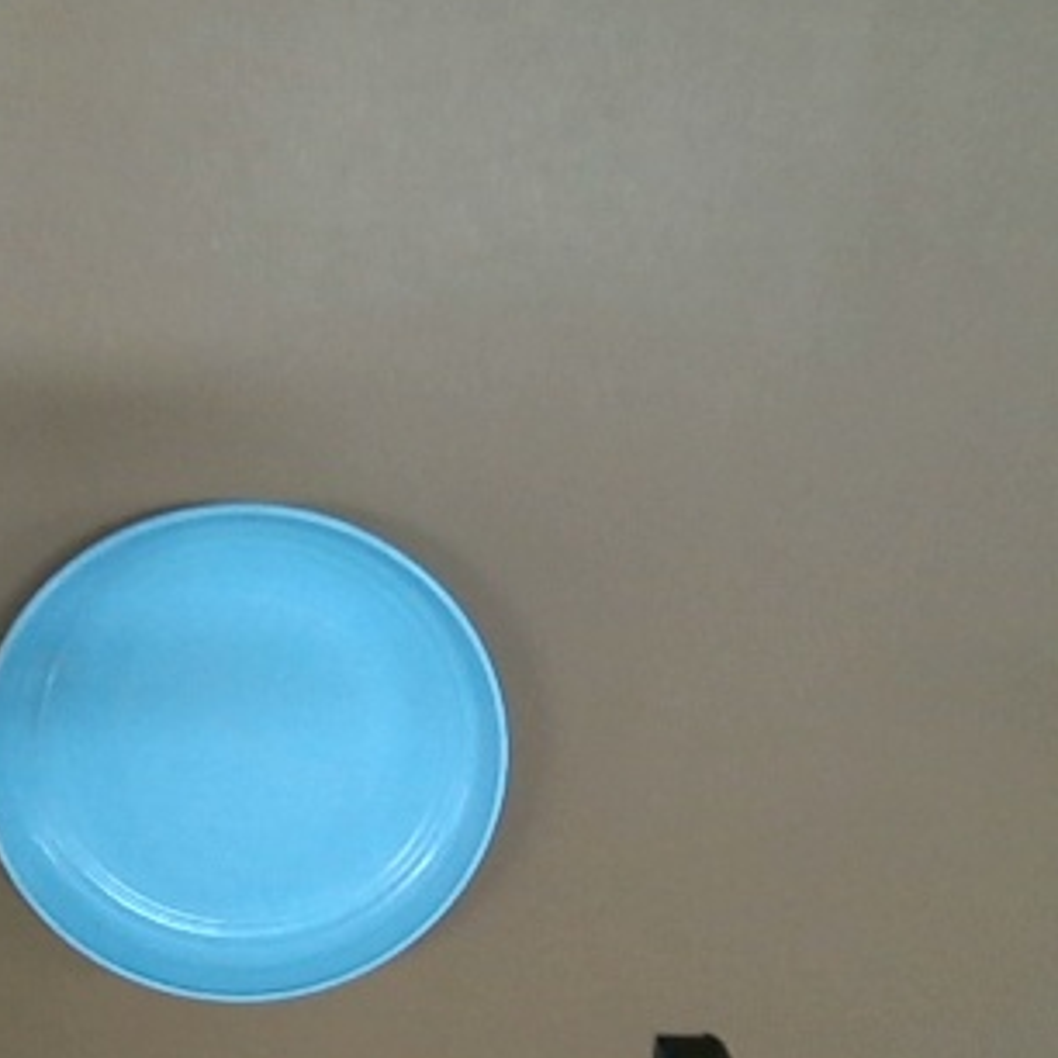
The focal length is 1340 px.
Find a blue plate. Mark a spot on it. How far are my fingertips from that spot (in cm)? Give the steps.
Where the fingertips would meet: pixel (262, 1056), depth: about 16.4 cm
Blue plate: pixel (240, 738), depth: about 52.1 cm
Forward = object depth - fingertip depth = 52.1 - 16.4 = 35.7 cm
Right of the fingertips: about -3.2 cm
Down from the fingertips: about 0.6 cm
Distance = sqrt(forward^2 + right^2 + down^2) = sqrt(35.7^2 + (-3.2)^2 + 0.6^2) = 35.8 cm
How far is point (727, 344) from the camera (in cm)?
49.7
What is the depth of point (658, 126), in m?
0.478
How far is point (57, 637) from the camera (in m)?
0.501
